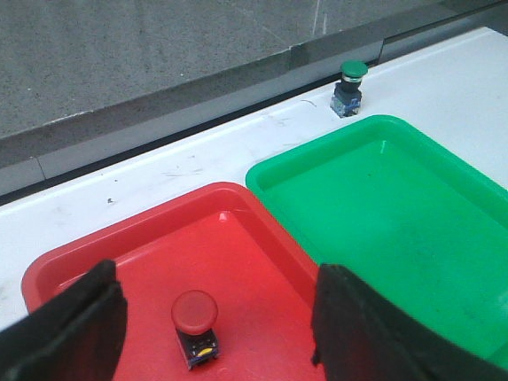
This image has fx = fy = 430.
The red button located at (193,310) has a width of 3.7cm.
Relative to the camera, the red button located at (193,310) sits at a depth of 35.4cm.
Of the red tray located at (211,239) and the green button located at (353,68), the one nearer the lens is the red tray.
